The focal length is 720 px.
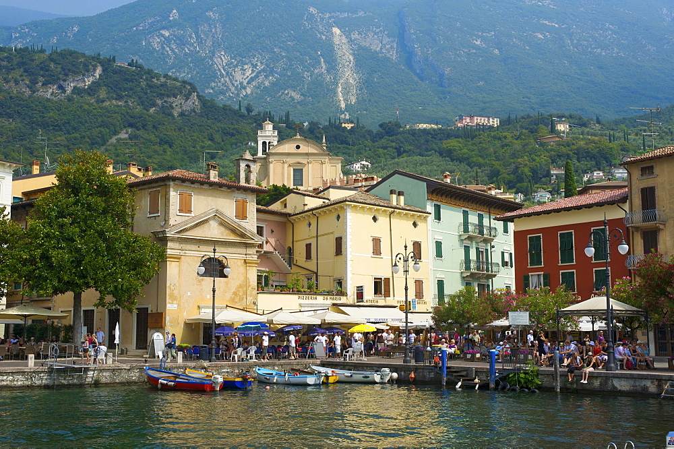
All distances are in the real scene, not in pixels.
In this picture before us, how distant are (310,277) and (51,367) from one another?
80.3ft

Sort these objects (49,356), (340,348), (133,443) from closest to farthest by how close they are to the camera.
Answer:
(133,443)
(49,356)
(340,348)

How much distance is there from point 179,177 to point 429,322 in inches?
779

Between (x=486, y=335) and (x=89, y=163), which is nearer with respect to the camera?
(x=89, y=163)

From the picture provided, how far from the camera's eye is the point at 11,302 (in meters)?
50.2

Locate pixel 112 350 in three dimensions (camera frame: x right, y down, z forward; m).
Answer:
(-13.56, 7.65, 43.38)

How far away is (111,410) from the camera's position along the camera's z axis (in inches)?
1020

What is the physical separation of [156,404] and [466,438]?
41.7 feet

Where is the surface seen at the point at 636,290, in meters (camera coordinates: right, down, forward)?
(13.54, 3.00, 32.41)

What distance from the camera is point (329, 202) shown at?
52750mm

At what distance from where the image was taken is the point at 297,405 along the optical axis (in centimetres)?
2819

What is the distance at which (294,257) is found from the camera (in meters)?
56.4

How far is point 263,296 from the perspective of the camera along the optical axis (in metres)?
46.1

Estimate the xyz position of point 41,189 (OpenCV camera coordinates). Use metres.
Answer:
(-20.98, -2.46, 50.91)

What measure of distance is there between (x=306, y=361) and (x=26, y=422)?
1924 cm

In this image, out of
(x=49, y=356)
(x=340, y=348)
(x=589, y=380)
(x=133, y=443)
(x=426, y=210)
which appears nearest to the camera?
(x=133, y=443)

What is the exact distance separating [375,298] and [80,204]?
22597 mm

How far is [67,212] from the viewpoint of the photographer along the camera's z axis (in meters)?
38.3

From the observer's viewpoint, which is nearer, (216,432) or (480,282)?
(216,432)

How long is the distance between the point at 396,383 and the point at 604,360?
10.4m

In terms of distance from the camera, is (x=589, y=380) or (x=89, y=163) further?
(x=89, y=163)

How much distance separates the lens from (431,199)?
5741 centimetres

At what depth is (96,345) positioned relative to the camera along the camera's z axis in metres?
36.7
